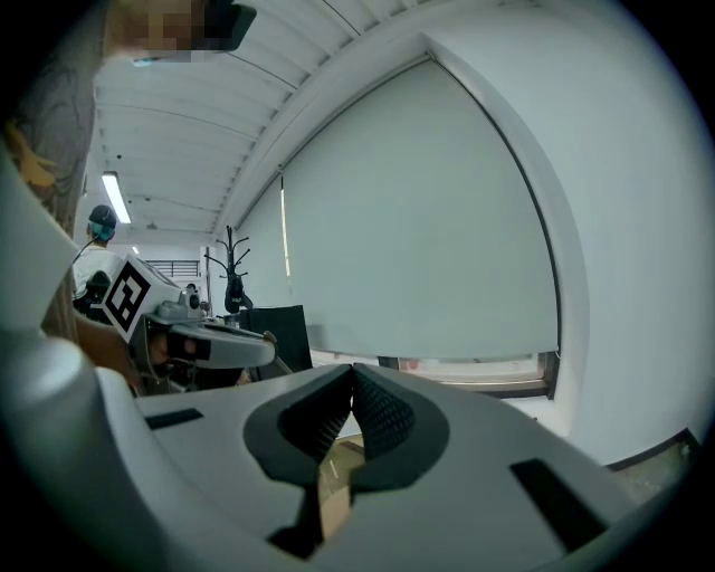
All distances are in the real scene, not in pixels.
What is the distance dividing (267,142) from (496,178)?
186.2 cm

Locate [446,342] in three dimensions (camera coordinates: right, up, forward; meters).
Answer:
(0.367, -0.239, 0.637)

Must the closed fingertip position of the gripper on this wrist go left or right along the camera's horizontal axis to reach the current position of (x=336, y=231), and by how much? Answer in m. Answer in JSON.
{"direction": "left", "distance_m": 0.107}

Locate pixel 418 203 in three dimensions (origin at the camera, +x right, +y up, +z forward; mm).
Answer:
(253, 337, 646)

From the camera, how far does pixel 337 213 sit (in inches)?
34.79

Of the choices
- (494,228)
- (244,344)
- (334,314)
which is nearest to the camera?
(244,344)

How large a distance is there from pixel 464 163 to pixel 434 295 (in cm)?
54.7

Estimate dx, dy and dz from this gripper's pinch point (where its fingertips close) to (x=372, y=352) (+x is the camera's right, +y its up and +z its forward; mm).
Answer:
(85, -302, 745)

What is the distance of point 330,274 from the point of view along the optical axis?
959mm

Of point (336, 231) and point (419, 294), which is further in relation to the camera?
point (336, 231)

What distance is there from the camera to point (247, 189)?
1524 mm

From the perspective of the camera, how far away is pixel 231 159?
1413 millimetres

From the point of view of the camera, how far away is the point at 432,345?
66.9 cm

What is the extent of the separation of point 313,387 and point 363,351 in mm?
868

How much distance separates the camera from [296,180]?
3.500 ft

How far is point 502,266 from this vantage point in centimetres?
49.9

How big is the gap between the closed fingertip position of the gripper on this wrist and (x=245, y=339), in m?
0.109

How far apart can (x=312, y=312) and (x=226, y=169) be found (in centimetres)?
210.3

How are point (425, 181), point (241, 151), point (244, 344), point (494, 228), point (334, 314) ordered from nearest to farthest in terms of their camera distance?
point (244, 344) → point (494, 228) → point (425, 181) → point (334, 314) → point (241, 151)

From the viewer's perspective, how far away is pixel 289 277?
118.8 centimetres

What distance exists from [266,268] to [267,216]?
0.462m

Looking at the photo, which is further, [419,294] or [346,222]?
[346,222]

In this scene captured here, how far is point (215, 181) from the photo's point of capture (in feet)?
5.444

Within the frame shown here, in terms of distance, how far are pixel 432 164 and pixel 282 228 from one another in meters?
1.085

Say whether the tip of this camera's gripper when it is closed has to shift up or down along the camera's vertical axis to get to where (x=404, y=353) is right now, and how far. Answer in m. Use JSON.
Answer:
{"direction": "down", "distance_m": 0.270}

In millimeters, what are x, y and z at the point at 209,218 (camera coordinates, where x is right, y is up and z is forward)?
(-2443, 1095, 2162)
